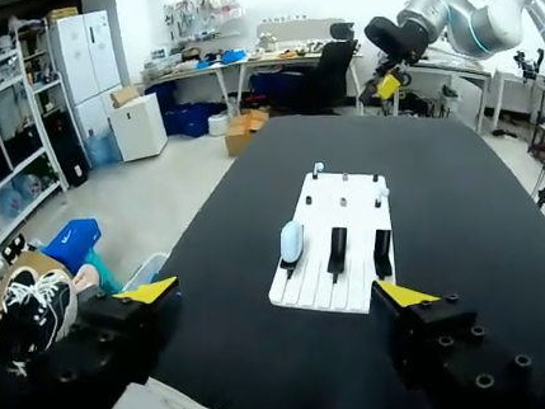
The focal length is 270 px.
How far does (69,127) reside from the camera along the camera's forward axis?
91.73 inches

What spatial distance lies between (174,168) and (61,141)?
1.50m

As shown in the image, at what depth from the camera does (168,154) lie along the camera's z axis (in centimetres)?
266.0

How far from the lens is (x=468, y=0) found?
320mm

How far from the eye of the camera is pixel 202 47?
3.02 meters

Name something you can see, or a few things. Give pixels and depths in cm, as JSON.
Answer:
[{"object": "board", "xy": [343, 259], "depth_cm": 33.3}]

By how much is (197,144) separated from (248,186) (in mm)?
2411

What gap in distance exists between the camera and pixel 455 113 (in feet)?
7.76

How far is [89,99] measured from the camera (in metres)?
2.45

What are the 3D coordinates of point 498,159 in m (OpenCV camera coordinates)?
(0.586, -0.104, 0.505)

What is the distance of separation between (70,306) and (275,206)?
503mm

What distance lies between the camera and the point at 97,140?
254.7cm

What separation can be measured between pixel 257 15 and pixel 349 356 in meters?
3.39

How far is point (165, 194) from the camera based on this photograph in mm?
2031

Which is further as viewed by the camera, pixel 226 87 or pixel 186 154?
pixel 226 87

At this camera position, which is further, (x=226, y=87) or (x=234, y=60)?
(x=226, y=87)

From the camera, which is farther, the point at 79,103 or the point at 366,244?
the point at 79,103

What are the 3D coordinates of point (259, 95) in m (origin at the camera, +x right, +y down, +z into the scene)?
(-0.141, -1.164, 2.717)
